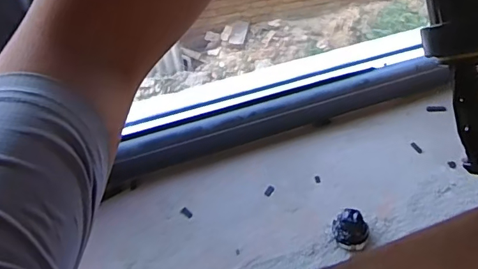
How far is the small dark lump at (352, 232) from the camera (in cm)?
63.4
